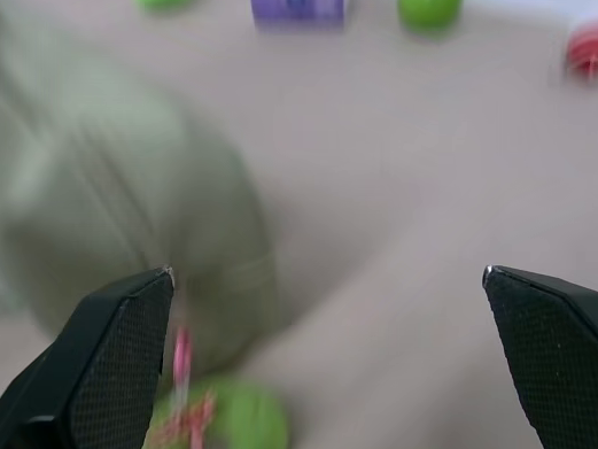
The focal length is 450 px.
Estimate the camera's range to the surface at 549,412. Roughly 0.080 metres
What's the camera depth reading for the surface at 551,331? Roughly 0.079 metres
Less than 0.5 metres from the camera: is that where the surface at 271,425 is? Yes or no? Yes
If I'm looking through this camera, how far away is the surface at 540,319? Roughly 0.083 metres
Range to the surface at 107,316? Roughly 0.070 metres
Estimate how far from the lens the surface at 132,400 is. Roughly 0.075 metres
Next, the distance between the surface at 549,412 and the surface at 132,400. Roughly 0.073 metres
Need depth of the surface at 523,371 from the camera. Roughly 0.089 metres
